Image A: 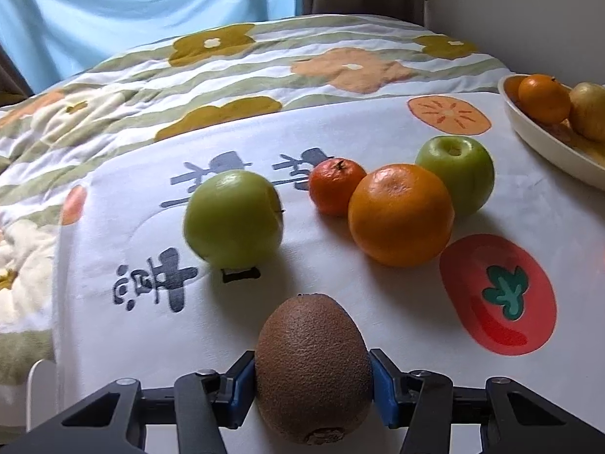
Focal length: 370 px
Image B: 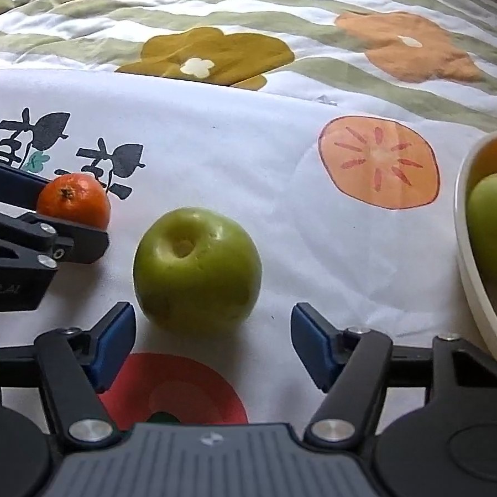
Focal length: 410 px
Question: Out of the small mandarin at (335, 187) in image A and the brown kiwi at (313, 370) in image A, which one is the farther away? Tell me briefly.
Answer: The small mandarin lies farther out.

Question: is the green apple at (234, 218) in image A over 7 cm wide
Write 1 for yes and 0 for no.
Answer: 0

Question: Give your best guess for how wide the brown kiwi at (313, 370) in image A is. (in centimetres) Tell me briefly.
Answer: About 4.3 cm.

